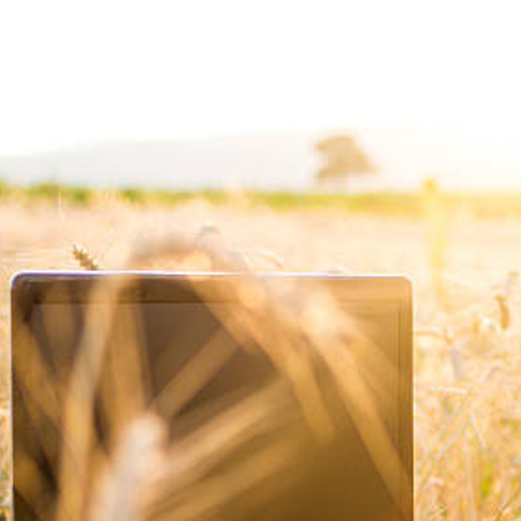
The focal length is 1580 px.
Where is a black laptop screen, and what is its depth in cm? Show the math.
Pixel: (228, 434)
Opposite edges: (17, 408), (406, 457)
Size in the image = sqrt((406 - 17)^2 + (457 - 408)^2) = 392 px
Physical size ≈ 27.4 cm
Depth = focal length * physical size / size in the image = 1580 * 27.4 / 392 = 110.4 cm
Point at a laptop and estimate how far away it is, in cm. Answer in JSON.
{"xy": [267, 507], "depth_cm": 111.0}
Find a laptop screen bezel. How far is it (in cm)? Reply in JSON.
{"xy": [227, 293], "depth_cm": 109.7}
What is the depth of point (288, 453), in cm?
112.5
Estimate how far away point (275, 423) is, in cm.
111.7
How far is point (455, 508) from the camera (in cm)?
165.0
